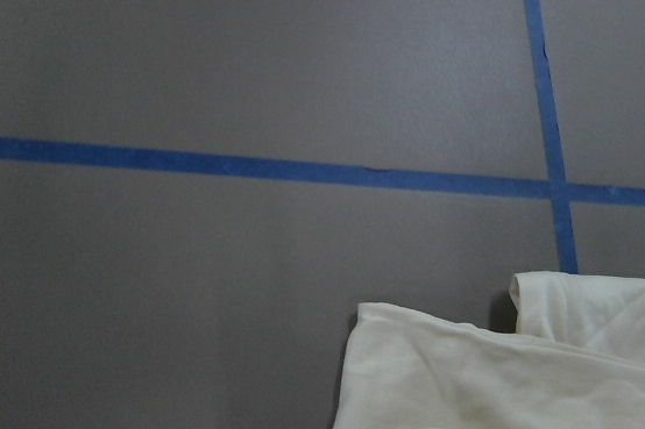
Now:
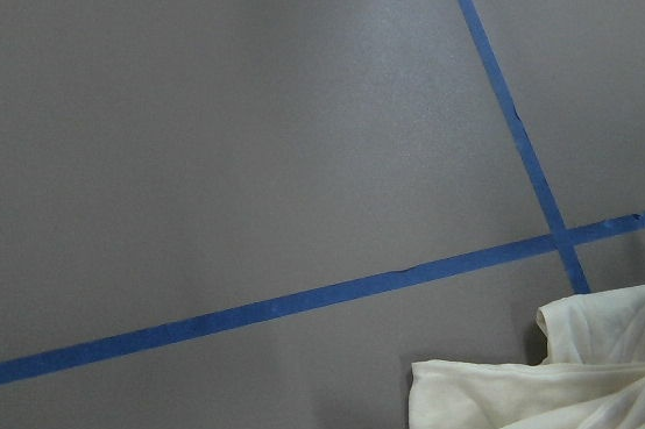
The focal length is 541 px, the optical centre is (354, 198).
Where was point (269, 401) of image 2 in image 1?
[189, 256]
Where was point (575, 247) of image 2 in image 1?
[571, 203]
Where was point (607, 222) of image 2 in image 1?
[613, 189]
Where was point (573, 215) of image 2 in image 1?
[577, 170]
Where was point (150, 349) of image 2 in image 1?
[81, 166]
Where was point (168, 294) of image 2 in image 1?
[117, 118]
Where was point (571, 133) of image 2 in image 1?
[599, 89]
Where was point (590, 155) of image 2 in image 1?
[614, 117]
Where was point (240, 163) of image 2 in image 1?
[235, 15]
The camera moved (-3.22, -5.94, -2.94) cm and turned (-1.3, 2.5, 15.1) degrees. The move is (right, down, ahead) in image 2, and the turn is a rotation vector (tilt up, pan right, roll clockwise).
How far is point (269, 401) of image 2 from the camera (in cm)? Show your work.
Same point in image 1: (189, 256)
Lens distortion: small
Corrected for the turn = (189, 256) rotated by (1.3, -2.5, -15.1) degrees = (183, 289)
Parallax in y = 289 - 401 = -112 px
Pixels from centre = 289 - 198 = 91 px
Depth = (focal length · move down - pixels from centre · move ahead) / parallax = (541 · (-5.94) - 91 · (-2.94)) / (-112) = (-3213.54 - (-267.54)) / (-112) = -2946 / (-112) = 26.3 cm
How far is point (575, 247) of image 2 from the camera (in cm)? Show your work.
Same point in image 1: (571, 203)
Lens distortion: small
Corrected for the turn = (571, 203) rotated by (1.3, -2.5, -15.1) degrees = (537, 138)
Parallax in y = 138 - 247 = -109 px
Pixels from centre = 138 - 198 = -60 px
Depth = (focal length · move down - pixels from centre · move ahead) / parallax = (541 · (-5.94) - (-60) · (-2.94)) / (-109) = (-3213.54 - 176.4) / (-109) = -3389.94 / (-109) = 31.1 cm
